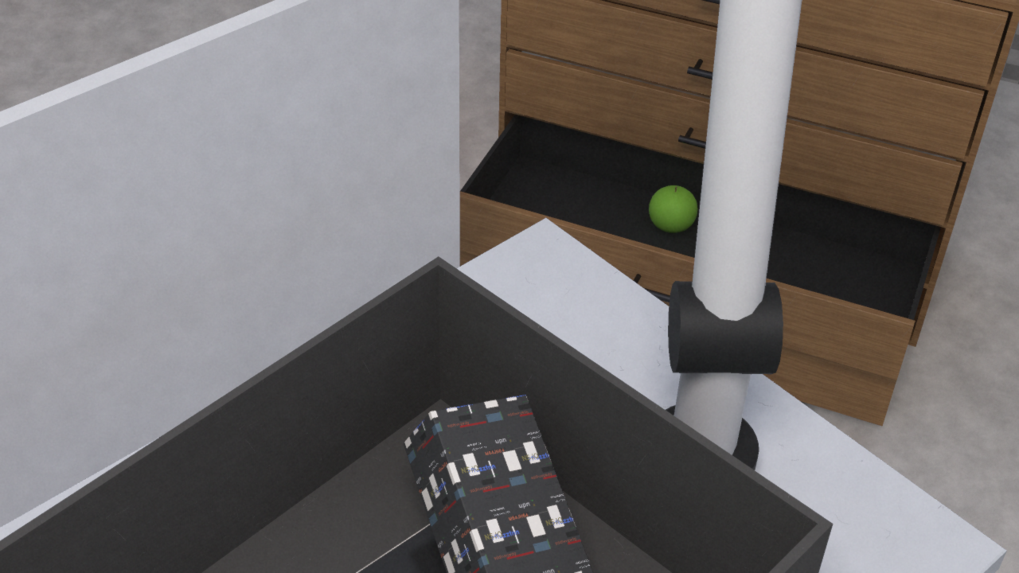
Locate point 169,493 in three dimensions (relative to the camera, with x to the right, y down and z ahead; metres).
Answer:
(-0.258, 0.157, 1.047)

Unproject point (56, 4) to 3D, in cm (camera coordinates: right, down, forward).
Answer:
(-98.5, -61.3, 300.1)

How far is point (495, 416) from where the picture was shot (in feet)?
3.616

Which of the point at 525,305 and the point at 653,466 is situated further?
the point at 525,305

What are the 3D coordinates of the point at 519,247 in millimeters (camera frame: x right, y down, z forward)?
(10, -41, 1442)

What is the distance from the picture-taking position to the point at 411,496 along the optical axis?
1.194 m

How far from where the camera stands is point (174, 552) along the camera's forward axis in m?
1.090

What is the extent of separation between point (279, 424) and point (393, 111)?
0.465 metres

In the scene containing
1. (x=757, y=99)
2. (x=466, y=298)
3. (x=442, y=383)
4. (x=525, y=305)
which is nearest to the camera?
(x=757, y=99)

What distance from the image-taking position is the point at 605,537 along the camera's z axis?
3.828 feet

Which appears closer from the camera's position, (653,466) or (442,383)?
(653,466)

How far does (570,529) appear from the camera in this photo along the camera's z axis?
1.078 metres

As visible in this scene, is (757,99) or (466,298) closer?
(757,99)

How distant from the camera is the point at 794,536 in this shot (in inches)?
39.39

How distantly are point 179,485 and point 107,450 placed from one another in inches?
16.59

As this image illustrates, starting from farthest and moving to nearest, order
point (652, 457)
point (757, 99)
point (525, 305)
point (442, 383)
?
point (525, 305)
point (442, 383)
point (652, 457)
point (757, 99)

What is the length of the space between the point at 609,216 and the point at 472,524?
1.301 m

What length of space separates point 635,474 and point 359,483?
0.252 meters

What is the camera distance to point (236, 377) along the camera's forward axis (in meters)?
1.517

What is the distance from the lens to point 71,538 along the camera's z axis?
3.247 ft

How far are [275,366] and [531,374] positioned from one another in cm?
21.2

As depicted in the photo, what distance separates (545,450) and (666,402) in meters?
0.217

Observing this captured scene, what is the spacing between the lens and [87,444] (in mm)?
1413
